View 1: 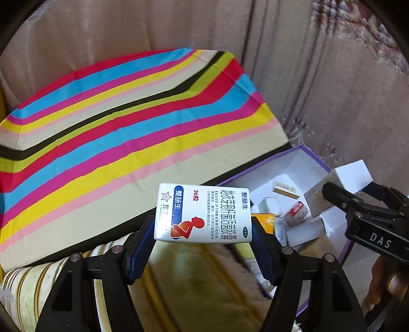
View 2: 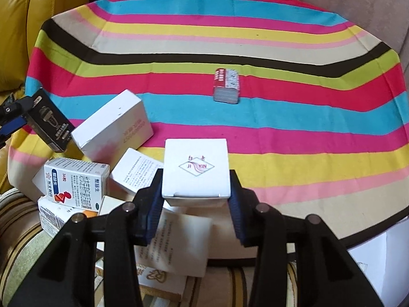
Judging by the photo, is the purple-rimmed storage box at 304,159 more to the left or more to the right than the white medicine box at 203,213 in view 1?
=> right
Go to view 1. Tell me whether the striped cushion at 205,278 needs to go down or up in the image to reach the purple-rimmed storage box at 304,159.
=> up
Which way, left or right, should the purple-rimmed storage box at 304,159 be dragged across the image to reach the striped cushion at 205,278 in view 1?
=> left
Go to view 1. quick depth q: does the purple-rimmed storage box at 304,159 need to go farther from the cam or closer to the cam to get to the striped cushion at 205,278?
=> closer
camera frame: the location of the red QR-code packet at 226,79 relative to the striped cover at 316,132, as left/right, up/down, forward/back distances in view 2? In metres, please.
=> 0.140 m left, 0.083 m up, 0.035 m forward
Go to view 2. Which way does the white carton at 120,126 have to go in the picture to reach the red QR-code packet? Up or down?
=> up
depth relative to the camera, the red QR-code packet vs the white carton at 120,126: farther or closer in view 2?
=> farther
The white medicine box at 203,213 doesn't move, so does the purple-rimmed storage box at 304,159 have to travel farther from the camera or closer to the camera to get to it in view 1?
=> closer
